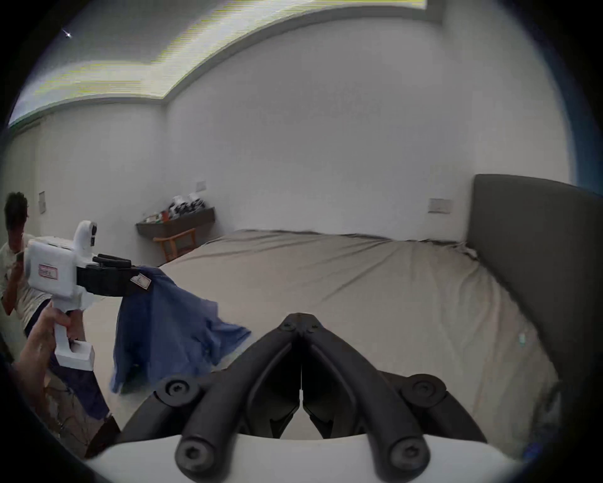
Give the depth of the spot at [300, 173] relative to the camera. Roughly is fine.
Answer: ~1.3 meters
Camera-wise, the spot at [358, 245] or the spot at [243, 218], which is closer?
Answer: the spot at [358, 245]
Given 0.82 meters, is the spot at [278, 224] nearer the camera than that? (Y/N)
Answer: N
